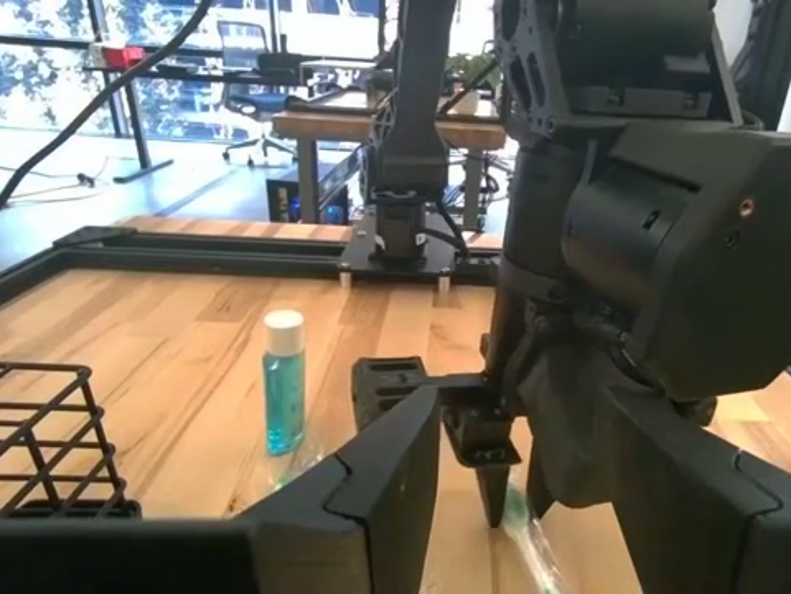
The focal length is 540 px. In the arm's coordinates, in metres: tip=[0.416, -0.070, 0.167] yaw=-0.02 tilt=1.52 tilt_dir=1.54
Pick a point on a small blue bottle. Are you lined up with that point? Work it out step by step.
Small blue bottle: at (282, 360)
Spot straight below the gripper: below the image
Offset right in the image ~ -0.118 m
Offset up in the image ~ 0.183 m
Image right, in the arm's axes = (cos(yaw), sin(yaw)) = (cos(-0.02), sin(-0.02)) = (1.000, -0.020)
Image up, in the arm's axes = (-sin(yaw), cos(yaw)) = (0.020, 1.000)
Move = offset right * image right + offset up * image up = -0.118 * (1.000, -0.020) + 0.183 * (0.020, 1.000) = (-0.114, 0.185) m
Goal = tip + move = (0.416, -0.070) + (-0.114, 0.185) = (0.302, 0.115) m
Distance to move = sqrt((-0.114)**2 + 0.185**2) = 0.217 m
Lined up (within 0.02 m)? 0.217 >= 0.02, so no
